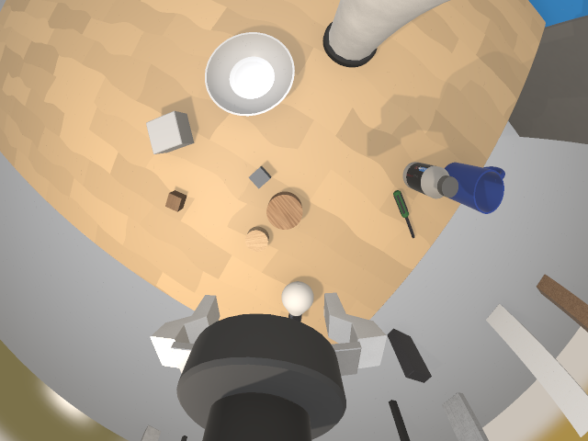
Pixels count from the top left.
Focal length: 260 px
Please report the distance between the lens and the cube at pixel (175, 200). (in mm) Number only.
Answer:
412
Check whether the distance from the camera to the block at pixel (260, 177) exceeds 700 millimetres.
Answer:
No
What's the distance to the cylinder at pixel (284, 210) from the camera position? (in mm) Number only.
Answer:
417
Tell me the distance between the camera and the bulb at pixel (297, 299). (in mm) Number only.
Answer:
434
